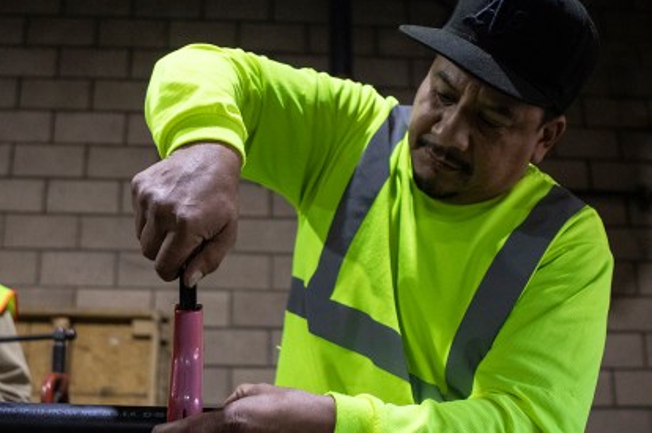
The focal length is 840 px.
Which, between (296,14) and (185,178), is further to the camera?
(296,14)

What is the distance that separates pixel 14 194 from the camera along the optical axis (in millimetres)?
4337

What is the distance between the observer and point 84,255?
167 inches

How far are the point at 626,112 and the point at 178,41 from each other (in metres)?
2.55

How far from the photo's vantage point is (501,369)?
116cm

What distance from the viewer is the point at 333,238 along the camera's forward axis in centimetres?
135

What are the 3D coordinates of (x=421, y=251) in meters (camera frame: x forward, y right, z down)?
(1.32, 0.15, 0.05)

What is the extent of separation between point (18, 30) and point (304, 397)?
4264 mm

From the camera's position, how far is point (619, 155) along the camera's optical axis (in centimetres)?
476

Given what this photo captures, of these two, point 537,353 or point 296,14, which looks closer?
point 537,353

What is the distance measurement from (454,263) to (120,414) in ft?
1.87

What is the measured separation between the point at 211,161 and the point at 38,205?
11.9 ft

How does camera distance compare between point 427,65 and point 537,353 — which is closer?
point 537,353

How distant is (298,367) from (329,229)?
0.75ft

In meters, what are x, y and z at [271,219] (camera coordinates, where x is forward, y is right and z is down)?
(4.39, -0.29, 0.02)

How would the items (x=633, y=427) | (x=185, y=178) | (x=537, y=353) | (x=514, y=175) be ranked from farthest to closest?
(x=633, y=427) → (x=514, y=175) → (x=537, y=353) → (x=185, y=178)

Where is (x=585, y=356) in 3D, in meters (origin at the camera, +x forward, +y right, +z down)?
(1.20, 0.37, 0.20)

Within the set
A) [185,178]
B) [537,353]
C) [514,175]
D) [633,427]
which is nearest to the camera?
[185,178]

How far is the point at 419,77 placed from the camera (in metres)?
4.78

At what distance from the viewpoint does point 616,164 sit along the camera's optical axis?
474 cm

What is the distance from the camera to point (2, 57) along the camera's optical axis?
4.59 meters

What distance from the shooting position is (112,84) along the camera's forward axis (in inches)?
180

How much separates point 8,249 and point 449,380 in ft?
11.5
